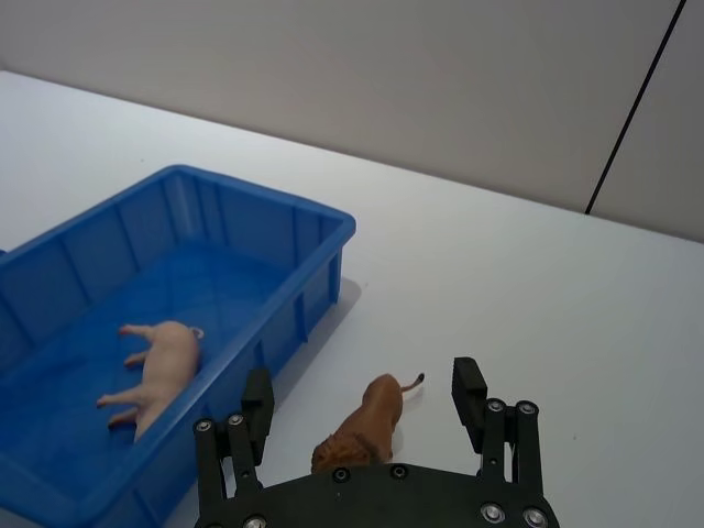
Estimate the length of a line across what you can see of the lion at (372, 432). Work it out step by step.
Physical size ~ 2.6 cm
Edge pixels: (351, 414), (392, 449)
Size in pixels = sqrt((392 - 351)**2 + (449 - 414)**2) = 54 px
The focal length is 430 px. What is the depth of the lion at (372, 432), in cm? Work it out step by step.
Distance = focal length * physical size / size in pixels = 430 * 2.6 / 54 = 20.7 cm
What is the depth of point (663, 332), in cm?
34.2
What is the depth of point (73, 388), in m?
0.276
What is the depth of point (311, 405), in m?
0.278
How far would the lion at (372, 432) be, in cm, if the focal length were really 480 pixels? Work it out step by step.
Distance = focal length * physical size / size in pixels = 480 * 2.6 / 54 = 23.1 cm
